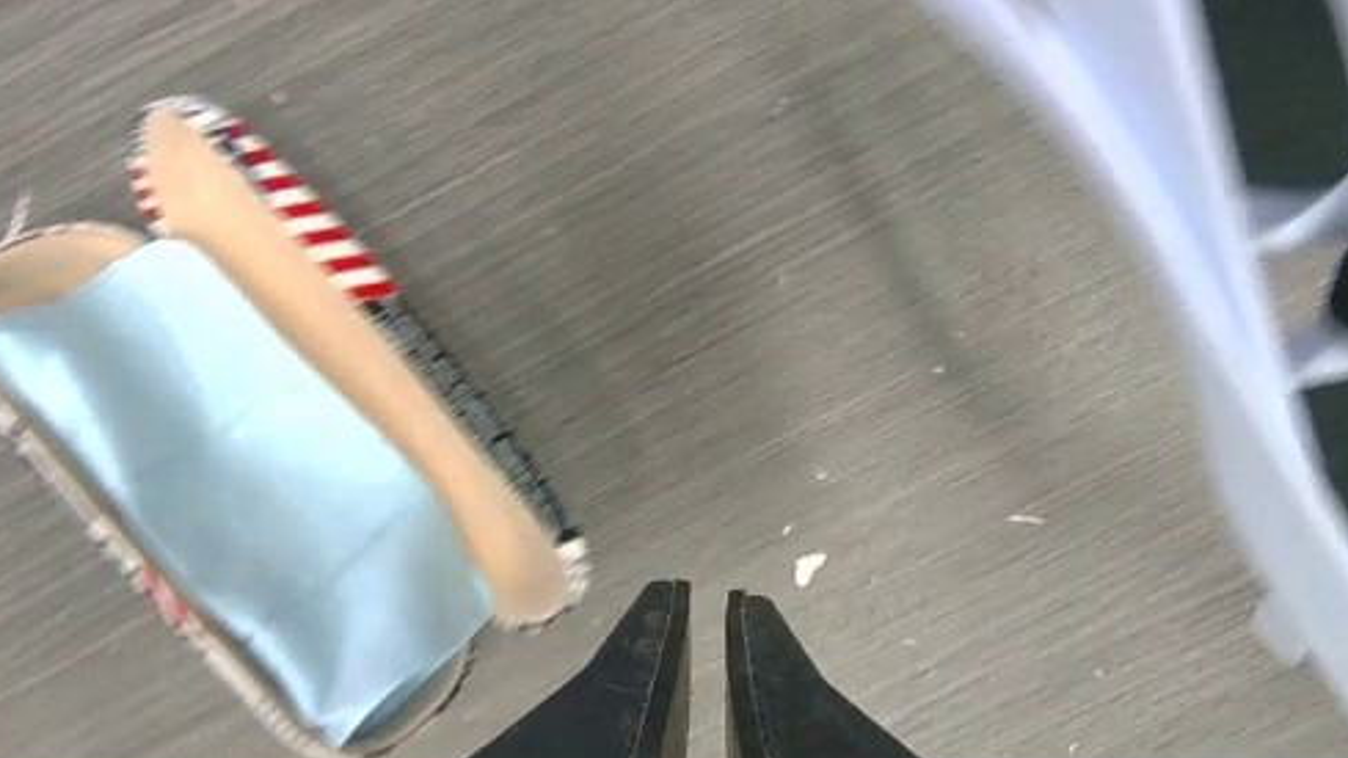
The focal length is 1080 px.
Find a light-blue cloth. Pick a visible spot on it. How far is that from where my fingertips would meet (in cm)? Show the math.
Where the fingertips would meet: at (701, 609), depth ≈ 14.9 cm
Light-blue cloth: at (249, 475), depth ≈ 28.3 cm
Forward = object depth − fingertip depth = 28.3 − 14.9 = 13.4 cm
Right of the fingertips ≈ -12.1 cm
Down from the fingertips ≈ -2.0 cm
Straight-line distance = √(forward² + right² + down²) = √(13.4² + (-12.1)² + (-2.0)²) = 18.2 cm
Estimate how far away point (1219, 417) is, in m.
0.137
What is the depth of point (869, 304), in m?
0.304
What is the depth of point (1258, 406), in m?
0.130
